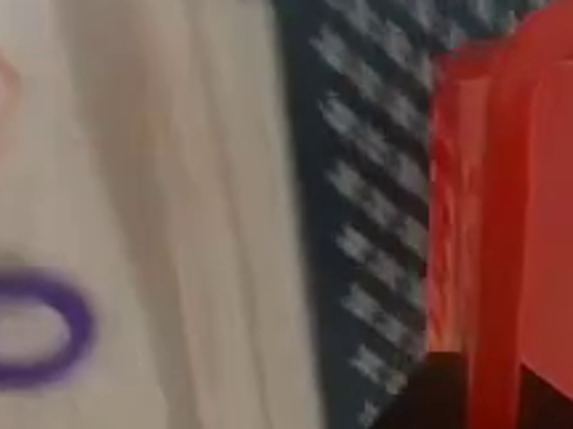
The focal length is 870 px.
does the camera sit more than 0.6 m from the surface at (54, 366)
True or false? false
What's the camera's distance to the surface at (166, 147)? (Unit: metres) 0.342
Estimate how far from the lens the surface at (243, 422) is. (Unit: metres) 0.365
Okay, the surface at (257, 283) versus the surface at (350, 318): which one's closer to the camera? surface at (350, 318)
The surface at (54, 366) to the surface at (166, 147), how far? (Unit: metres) 0.096
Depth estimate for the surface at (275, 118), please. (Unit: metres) 0.346
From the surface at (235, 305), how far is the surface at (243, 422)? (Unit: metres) 0.051
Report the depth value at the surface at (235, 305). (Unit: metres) 0.356
